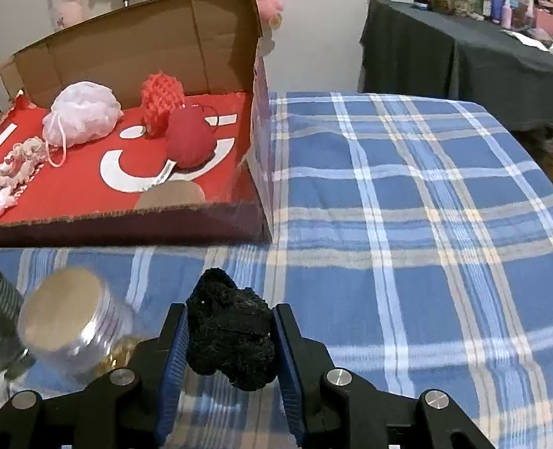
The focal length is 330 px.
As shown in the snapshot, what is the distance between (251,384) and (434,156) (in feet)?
0.84

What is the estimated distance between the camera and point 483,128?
0.965 feet

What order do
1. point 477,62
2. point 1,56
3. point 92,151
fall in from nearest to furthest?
point 92,151 → point 477,62 → point 1,56

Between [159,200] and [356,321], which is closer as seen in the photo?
[356,321]

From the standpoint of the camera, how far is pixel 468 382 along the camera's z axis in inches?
5.20

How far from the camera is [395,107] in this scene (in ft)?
1.13

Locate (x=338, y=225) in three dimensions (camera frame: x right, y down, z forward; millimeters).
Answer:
(42, 1, 219)

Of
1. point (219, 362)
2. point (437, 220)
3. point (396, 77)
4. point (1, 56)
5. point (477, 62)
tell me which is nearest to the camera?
point (219, 362)

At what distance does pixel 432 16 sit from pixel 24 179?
1033mm

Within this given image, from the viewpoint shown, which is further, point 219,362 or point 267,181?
point 267,181

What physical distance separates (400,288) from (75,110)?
35.6cm

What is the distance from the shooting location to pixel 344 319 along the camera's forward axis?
16.9 cm

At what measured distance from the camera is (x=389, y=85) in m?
0.96

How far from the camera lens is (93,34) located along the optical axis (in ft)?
1.05

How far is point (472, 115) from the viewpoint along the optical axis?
316 mm

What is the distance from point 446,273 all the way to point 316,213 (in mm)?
98

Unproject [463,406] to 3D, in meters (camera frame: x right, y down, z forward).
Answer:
(0.095, 0.085, 0.124)

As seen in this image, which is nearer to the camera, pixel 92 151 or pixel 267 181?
pixel 267 181

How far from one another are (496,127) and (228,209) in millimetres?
309

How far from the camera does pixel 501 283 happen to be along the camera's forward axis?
0.17 m

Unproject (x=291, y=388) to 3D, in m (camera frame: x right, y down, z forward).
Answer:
(0.005, 0.043, 0.079)

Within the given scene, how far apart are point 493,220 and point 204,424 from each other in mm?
232

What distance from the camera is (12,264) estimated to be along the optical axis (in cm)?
19.7
